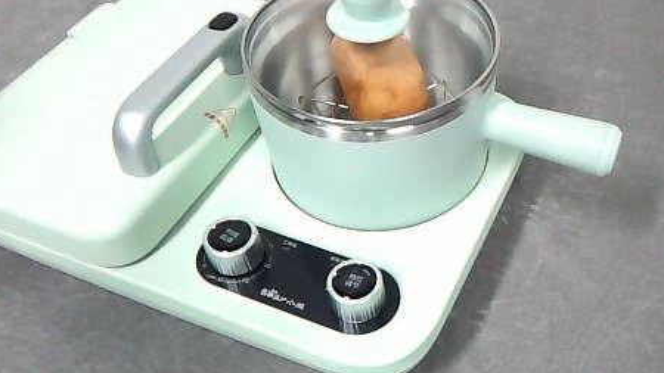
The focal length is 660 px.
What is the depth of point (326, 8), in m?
0.44
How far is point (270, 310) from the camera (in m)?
0.39
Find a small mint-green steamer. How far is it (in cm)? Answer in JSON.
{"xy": [382, 174], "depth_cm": 38.8}
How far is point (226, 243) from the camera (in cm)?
40.0
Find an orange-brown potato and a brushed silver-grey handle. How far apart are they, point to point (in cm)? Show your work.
Orange-brown potato: at (382, 81), depth ≈ 40.1 cm
Brushed silver-grey handle: at (216, 42), depth ≈ 43.6 cm
Difference across the image ≈ 11.6 cm
Depth difference = 43.6 - 40.1 = 3.5 cm
Distance = √(difference across the image² + depth difference²) = √(11.6² + 3.5²) = 12.1 cm
